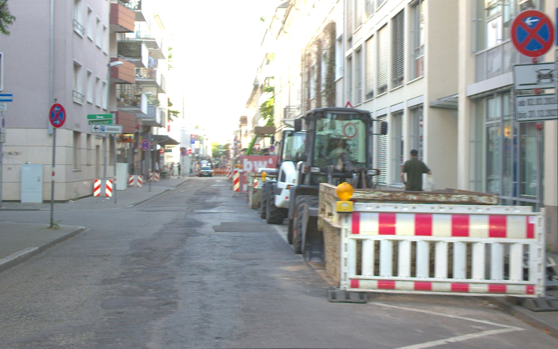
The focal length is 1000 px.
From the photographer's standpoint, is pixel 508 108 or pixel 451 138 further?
pixel 451 138

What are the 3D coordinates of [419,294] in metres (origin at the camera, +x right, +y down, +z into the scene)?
(1.63, 1.41, 11.44)

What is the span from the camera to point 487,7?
23.2 meters

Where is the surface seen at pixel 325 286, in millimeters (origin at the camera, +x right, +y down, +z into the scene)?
(597, 1402, 12161)

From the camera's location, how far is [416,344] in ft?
26.9

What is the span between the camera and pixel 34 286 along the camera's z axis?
12.4 meters

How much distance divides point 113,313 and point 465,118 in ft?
63.2

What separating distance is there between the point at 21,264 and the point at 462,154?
49.7 ft

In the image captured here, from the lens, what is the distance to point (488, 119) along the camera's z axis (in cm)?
2324

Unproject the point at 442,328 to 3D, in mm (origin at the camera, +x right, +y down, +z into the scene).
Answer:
(1525, 1439, 9161)

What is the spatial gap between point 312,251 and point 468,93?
9475 millimetres

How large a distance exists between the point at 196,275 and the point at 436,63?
15.9m

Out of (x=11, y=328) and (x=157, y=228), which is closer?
(x=11, y=328)

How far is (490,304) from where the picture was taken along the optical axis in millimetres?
11092

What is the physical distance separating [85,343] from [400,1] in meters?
27.0

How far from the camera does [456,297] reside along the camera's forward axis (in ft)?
36.8

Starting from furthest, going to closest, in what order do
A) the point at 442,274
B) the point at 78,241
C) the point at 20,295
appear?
the point at 78,241 → the point at 442,274 → the point at 20,295

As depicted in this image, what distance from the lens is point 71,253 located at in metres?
17.1

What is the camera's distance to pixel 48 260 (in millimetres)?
15986

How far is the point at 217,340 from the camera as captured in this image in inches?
327

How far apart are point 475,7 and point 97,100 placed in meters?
23.3

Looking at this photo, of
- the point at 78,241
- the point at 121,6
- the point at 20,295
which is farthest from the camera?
the point at 121,6

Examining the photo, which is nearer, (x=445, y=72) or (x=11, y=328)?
(x=11, y=328)
